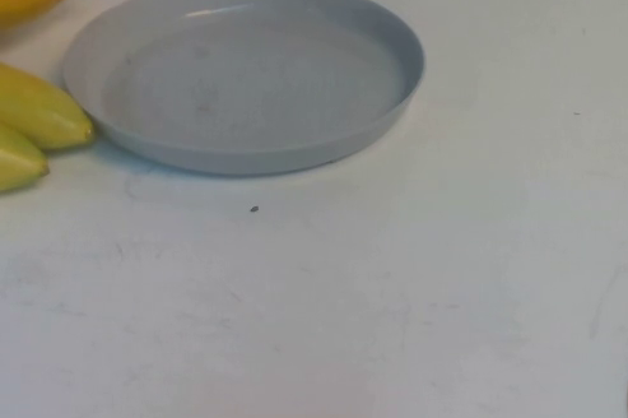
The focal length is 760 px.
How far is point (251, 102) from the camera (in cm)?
43.4
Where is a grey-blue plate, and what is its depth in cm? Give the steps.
Location: (242, 73)
Edges: (59, 77), (422, 77)
Apparent span = 422 - 59 = 363 px
Actual span ≈ 19.7 cm
Depth = focal length * actual span / apparent span = 760 * 19.7 / 363 = 41.2 cm
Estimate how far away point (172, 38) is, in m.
0.479
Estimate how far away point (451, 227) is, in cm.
36.8
